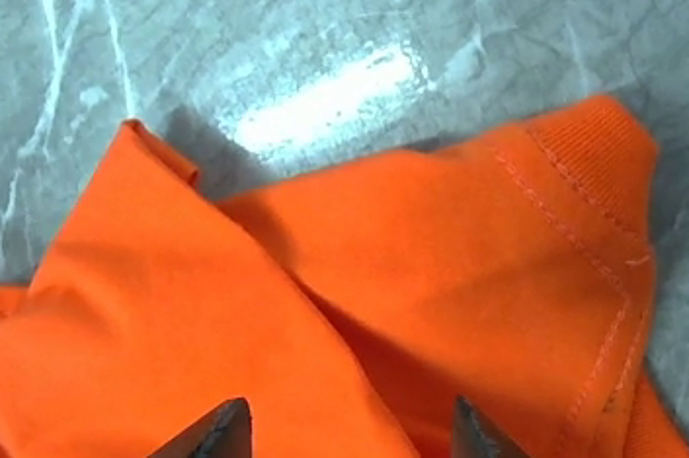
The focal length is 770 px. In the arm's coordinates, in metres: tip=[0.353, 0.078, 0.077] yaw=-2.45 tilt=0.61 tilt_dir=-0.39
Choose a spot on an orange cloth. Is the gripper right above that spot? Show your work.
Orange cloth: pixel (356, 295)
Where the gripper would land: (411, 342)
Offset right in the image ≈ -0.014 m
Offset up in the image ≈ 0.011 m
Image right, in the arm's axes = (cos(yaw), sin(yaw)) = (cos(-2.45), sin(-2.45)) = (-0.770, -0.638)
Image up, in the arm's axes = (-sin(yaw), cos(yaw)) = (0.638, -0.770)
Move = offset right * image right + offset up * image up = -0.014 * (-0.770, -0.638) + 0.011 * (0.638, -0.770) = (0.018, 0.000) m
New position = tip + move = (0.353, 0.078) + (0.018, 0.000) = (0.371, 0.078) m
Distance to move = sqrt(0.018^2 + 0.000^2) = 0.018 m
Lined up (within 0.02 m)? 0.018 < 0.02, so yes
